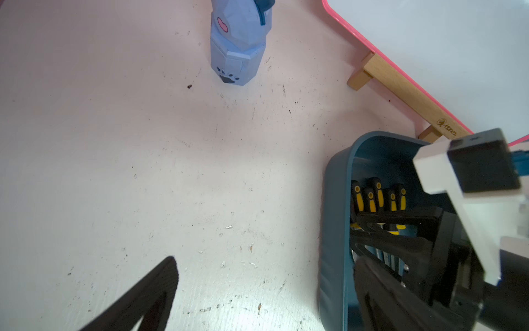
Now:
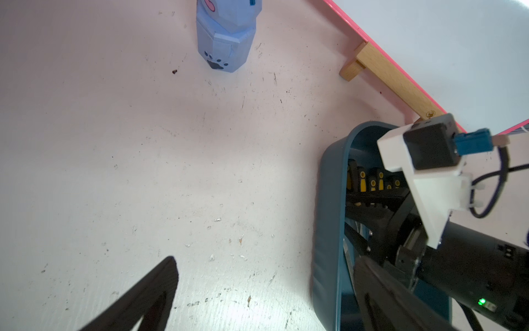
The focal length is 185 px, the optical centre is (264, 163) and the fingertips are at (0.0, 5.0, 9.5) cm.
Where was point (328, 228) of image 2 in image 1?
[333, 239]
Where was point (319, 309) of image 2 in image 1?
[326, 321]
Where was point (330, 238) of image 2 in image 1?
[336, 250]
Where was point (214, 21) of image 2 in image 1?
[227, 41]
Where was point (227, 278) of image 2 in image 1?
[238, 285]
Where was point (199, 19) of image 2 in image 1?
[213, 38]
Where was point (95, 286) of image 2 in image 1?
[115, 289]
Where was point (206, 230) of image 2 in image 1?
[218, 237]
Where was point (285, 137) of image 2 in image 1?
[294, 146]
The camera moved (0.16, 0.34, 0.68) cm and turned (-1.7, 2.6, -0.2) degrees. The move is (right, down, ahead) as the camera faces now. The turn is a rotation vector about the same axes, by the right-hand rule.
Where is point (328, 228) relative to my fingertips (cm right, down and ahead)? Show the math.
Match in image 1: (333, 239)
Lens distortion: small
Corrected for the turn = (333, 239) rotated by (1.7, -2.6, 0.2) degrees = (323, 232)
Disparity in x = 323 - 328 = -5 px, too small to triangulate
Depth ≈ 20.5 cm
Right of the camera ≈ 7.0 cm
Down from the camera ≈ 6.7 cm
Offset = (right, down, depth) - fingertips = (7.0, 6.7, 20.5) - (0.0, 5.0, 9.5) = (7.0, 1.7, 11.0) cm
Between the fingers? no
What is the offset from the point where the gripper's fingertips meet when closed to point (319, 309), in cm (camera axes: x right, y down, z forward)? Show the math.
Match in image 1: (326, 321)
Lens distortion: small
Corrected for the turn = (326, 321) rotated by (1.7, -2.6, 0.2) degrees = (315, 310)
Disparity in x = 315 - 319 = -4 px, too small to triangulate
Depth ≈ 20.0 cm
Right of the camera ≈ 5.9 cm
Down from the camera ≈ 14.8 cm
Offset = (right, down, depth) - fingertips = (5.9, 14.8, 20.0) - (0.0, 5.0, 9.5) = (5.9, 9.8, 10.5) cm
Between the fingers? no
